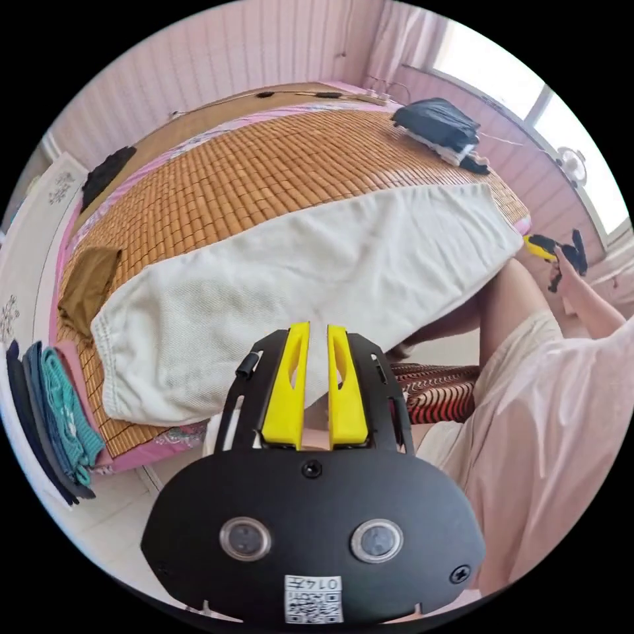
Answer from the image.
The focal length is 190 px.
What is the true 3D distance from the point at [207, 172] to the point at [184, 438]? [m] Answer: 0.659
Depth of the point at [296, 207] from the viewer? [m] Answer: 0.336
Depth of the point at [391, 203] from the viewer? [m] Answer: 0.310
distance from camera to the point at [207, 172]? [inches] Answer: 14.4
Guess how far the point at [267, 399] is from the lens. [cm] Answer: 7.2
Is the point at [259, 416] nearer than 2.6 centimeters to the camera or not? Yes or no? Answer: No
